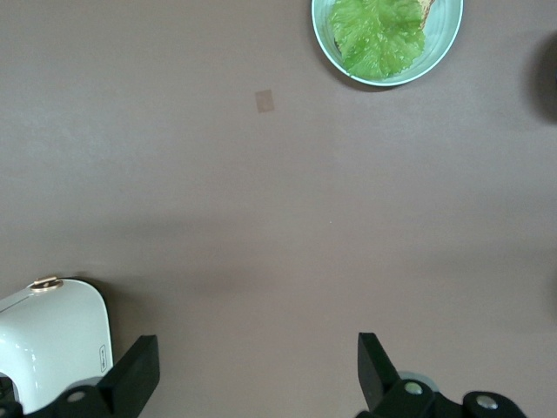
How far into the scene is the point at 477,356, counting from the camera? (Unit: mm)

536

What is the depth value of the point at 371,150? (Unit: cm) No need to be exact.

49

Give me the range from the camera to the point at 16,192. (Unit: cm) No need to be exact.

51

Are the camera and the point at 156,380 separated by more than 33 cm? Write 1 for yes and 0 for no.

0

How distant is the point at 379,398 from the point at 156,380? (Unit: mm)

93

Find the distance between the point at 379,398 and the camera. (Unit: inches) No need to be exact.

5

